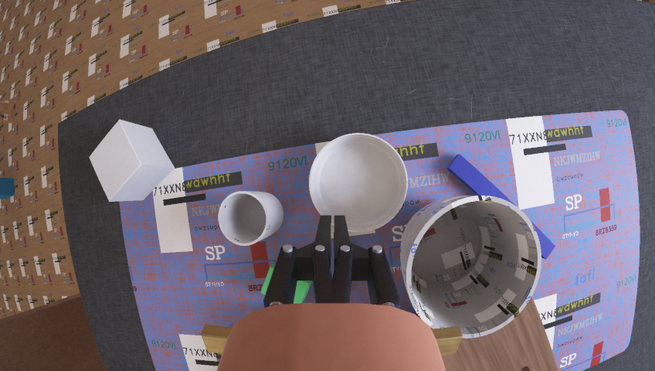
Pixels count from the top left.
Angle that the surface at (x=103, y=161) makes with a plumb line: 90°
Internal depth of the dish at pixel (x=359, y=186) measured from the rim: 0.9 inches
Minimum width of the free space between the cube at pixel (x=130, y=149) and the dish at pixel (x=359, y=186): 5.6 inches
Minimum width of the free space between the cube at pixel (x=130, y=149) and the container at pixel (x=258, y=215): 3.3 inches
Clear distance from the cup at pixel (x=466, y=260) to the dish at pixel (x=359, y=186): 0.5 inches
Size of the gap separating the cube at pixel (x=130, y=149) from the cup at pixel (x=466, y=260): 8.7 inches
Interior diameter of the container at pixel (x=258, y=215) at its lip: 1.5 inches
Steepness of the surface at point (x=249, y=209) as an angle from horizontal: 0°
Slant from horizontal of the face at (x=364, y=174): 0°
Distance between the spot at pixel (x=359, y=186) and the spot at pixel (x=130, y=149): 8.1 inches
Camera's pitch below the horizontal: 83°
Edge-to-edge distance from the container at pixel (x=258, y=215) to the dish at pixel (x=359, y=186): 1.2 inches
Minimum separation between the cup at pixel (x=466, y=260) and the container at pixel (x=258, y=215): 3.9 inches
